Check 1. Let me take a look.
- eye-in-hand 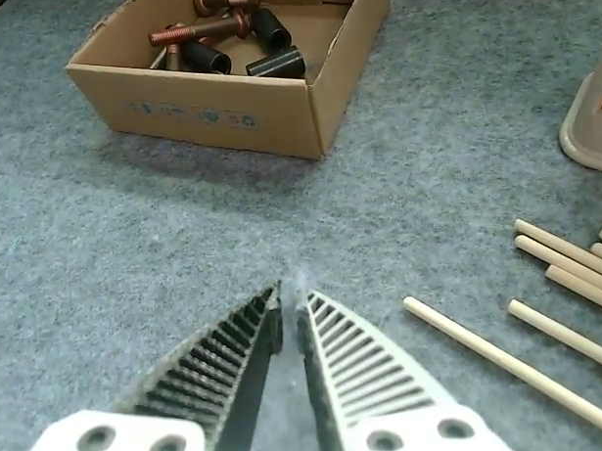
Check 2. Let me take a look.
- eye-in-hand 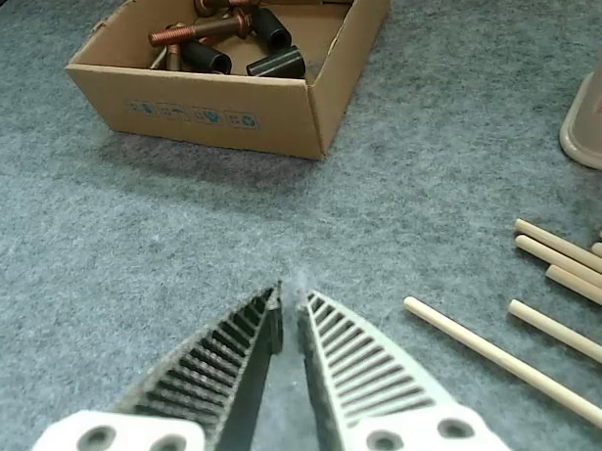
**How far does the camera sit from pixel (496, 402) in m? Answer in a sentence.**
The camera is 0.164 meters from pixel (496, 402).

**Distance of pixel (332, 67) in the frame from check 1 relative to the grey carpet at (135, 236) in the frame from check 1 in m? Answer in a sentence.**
It's about 0.137 meters.

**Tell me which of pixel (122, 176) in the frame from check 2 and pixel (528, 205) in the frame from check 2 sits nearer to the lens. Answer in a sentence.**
Pixel (528, 205) in the frame from check 2 is closer.

